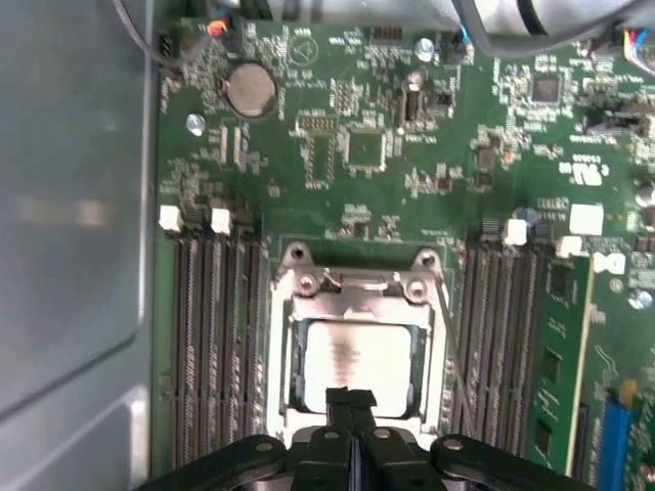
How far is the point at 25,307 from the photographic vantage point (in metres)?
0.109

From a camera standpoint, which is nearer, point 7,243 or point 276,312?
point 7,243

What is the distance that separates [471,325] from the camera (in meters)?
0.177

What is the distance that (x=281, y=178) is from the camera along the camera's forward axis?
0.578 ft

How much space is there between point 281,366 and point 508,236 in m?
0.110

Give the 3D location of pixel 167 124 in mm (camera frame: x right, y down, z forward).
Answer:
(-70, -55, 175)

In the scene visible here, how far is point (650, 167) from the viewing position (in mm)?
172

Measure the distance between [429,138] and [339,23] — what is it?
0.062 meters

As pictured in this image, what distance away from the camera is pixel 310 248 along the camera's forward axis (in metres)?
0.178

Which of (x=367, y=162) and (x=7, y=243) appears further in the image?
(x=367, y=162)

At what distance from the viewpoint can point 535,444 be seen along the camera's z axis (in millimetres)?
170

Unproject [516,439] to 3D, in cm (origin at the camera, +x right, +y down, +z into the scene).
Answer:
(8.5, 8.5, 18.0)

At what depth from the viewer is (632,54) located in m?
0.152

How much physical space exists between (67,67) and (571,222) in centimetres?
19.7

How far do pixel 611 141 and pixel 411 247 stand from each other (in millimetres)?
97

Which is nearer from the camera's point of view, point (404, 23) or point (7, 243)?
point (7, 243)

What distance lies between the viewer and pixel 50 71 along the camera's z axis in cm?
11.4

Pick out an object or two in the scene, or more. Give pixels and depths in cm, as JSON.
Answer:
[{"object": "cpu", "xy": [358, 352], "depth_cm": 17.3}, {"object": "case wall", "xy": [71, 205], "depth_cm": 12.6}]
